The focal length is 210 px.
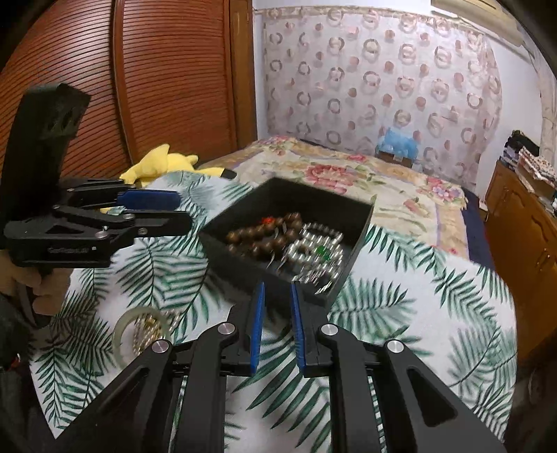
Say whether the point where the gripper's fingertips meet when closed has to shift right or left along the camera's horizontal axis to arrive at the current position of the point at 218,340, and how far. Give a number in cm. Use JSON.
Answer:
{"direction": "left", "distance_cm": 2.3}

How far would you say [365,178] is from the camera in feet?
3.310

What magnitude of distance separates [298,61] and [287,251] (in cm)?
213.1

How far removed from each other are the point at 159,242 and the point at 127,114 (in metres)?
0.832

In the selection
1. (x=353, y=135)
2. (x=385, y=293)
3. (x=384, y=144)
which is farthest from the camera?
(x=353, y=135)

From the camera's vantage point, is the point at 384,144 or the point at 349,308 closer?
the point at 349,308

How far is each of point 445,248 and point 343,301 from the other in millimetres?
690

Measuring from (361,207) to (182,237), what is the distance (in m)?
0.223

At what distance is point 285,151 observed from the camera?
1.268m

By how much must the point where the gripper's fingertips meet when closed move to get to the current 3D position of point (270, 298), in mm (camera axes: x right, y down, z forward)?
(-7, 17, 47)

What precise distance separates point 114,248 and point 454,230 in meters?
1.029

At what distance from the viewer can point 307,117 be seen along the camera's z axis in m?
1.878

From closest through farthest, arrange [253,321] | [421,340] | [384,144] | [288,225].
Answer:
[253,321] → [421,340] → [288,225] → [384,144]

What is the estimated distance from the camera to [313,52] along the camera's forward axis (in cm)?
141.6

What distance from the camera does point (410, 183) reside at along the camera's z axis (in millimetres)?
977

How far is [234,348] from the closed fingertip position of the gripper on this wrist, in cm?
6.1

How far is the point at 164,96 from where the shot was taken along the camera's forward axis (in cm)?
77.0

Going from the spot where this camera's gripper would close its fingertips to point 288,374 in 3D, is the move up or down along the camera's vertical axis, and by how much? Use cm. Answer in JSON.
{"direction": "down", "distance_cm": 7.1}

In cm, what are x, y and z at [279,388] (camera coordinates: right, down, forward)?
(0.1, 11.6, 13.3)

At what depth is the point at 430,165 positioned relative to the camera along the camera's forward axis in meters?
1.459

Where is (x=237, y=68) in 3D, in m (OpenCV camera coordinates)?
(-0.256, -1.057, 1.043)

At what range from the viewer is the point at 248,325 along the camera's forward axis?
0.276 feet

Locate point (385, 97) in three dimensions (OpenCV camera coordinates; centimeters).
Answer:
(92.3, -118.0, 138.4)

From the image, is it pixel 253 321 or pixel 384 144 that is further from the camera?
pixel 384 144

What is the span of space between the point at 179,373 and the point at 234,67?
4.840ft

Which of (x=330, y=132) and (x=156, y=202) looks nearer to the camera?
(x=156, y=202)

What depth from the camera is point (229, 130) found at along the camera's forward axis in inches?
48.96
